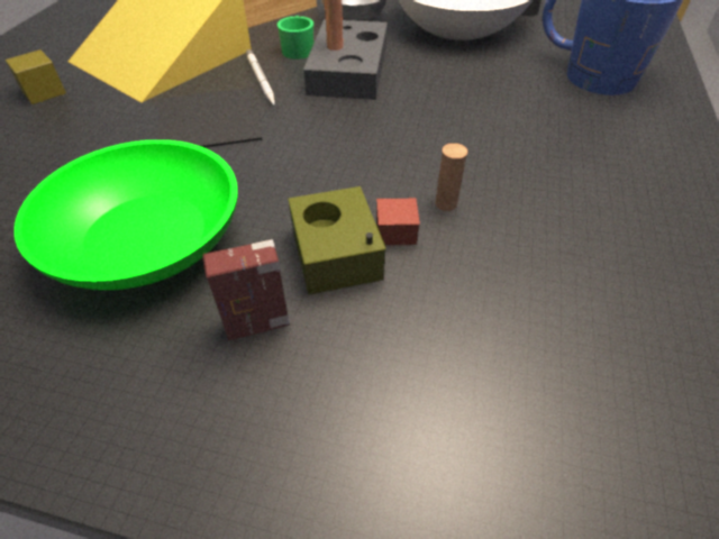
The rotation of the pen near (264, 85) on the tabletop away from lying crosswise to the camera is 70°.
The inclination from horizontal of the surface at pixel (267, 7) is 90°.
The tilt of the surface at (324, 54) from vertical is 89°.
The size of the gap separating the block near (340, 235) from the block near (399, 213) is 0.5 cm.
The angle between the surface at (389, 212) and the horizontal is 0°.
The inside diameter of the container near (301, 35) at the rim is 3.4 cm.
